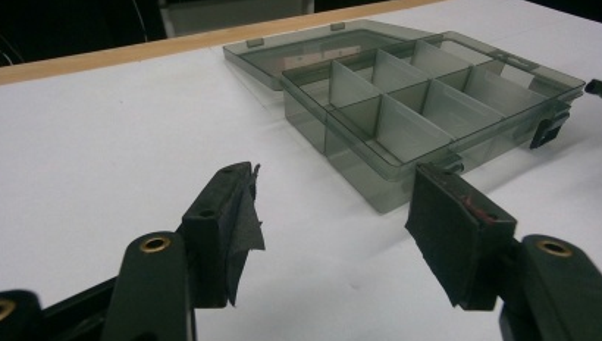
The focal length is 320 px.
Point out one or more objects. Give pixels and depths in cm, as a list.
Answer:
- white counter [100,143]: 24.6 cm

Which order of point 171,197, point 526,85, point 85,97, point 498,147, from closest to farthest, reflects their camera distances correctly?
point 171,197, point 498,147, point 526,85, point 85,97

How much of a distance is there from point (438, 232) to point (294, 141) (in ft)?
0.577

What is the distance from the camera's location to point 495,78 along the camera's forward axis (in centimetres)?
24.9

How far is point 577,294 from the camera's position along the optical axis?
0.051 metres

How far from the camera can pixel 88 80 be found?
32.1cm

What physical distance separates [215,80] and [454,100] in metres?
0.223

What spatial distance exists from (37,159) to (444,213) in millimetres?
273

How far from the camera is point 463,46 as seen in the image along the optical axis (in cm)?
31.3

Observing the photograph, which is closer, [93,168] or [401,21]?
[93,168]

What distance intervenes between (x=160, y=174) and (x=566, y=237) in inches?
10.24

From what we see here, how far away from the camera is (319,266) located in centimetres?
17.1

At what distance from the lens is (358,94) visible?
0.249 m

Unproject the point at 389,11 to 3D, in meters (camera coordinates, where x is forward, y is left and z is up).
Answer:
(0.523, -0.146, 0.262)

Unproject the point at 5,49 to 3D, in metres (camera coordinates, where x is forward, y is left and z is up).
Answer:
(1.357, 1.261, 0.516)

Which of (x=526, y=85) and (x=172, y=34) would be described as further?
(x=172, y=34)

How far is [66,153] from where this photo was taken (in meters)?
0.235

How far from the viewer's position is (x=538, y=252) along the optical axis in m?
0.061
